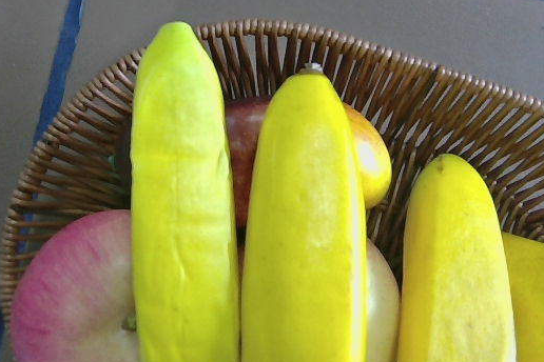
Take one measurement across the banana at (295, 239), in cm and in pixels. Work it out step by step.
Actual span ≈ 3.9 cm
Endpoints: (246, 239), (365, 239)
Span in the image = 365 - 246 = 119 px
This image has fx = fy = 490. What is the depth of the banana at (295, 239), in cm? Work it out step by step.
Distance from the camera = focal length × actual span / span in the image = 490 × 3.9 / 119 = 16.1 cm
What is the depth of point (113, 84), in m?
0.219
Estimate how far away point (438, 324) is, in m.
0.172
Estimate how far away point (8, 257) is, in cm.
22.1
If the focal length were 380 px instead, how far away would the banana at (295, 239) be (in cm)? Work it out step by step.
Distance from the camera = focal length × actual span / span in the image = 380 × 3.9 / 119 = 12.5 cm
